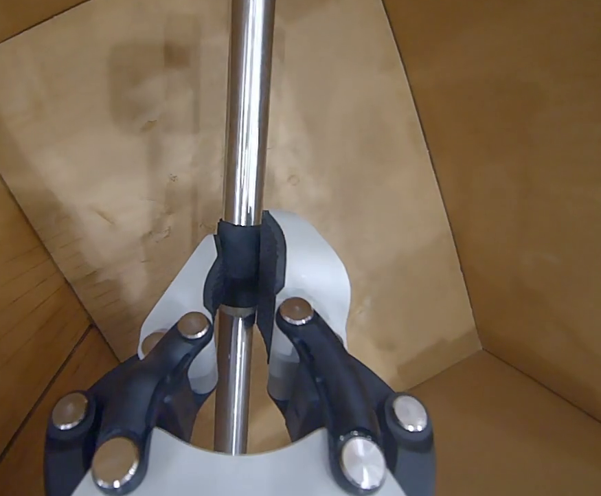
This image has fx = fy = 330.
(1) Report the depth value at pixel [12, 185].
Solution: 14.9 cm
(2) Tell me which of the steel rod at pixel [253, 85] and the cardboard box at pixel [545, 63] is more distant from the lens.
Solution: The cardboard box
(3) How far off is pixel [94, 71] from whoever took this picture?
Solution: 14.9 cm
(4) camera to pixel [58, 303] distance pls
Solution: 16.0 cm
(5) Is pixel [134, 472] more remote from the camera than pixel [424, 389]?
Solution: No
